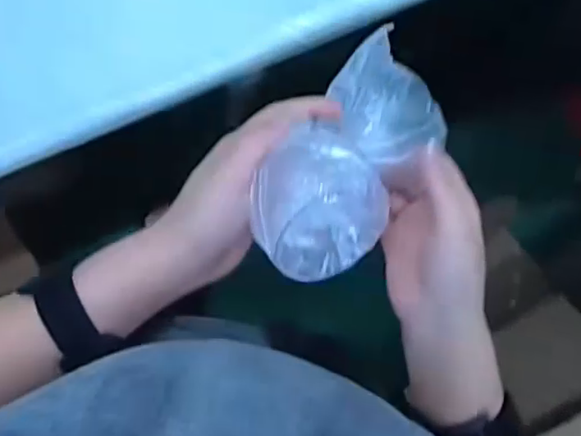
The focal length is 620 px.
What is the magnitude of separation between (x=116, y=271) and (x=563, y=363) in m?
0.97

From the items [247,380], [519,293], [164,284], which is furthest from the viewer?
[519,293]

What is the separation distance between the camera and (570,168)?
108.2 cm

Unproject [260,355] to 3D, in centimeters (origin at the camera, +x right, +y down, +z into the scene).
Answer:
(-1.5, 6.7, 30.1)

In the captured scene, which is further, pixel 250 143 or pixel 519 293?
pixel 519 293

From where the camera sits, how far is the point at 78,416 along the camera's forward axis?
0.22m

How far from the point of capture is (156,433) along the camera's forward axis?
0.746ft

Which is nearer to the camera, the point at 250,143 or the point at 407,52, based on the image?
the point at 250,143

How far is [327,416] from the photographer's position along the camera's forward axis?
0.27 meters

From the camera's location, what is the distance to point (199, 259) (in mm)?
331

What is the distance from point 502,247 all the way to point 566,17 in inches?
19.83

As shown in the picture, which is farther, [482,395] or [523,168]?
[523,168]

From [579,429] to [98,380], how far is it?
104.4 cm

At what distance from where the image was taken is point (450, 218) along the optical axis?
13.76 inches

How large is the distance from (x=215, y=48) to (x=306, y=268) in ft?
0.93

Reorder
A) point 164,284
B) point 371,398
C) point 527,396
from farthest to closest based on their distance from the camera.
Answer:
point 527,396
point 164,284
point 371,398

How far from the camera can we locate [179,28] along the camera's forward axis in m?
0.54

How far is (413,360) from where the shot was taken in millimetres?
375

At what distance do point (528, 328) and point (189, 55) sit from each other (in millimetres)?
870

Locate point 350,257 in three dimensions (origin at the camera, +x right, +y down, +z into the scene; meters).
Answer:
(0.033, 0.022, 0.335)

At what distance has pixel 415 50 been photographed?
1.18m

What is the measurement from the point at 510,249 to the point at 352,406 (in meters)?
1.14

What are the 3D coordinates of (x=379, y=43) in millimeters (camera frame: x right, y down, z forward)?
(51, -99, 354)
